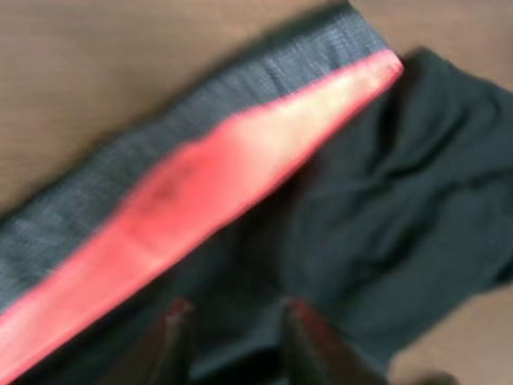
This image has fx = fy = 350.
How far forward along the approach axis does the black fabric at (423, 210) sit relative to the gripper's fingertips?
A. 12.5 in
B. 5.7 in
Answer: B
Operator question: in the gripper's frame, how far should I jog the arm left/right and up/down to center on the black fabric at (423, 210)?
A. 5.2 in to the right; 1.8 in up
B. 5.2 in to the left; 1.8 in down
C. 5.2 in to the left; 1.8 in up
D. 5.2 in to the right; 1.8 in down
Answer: D
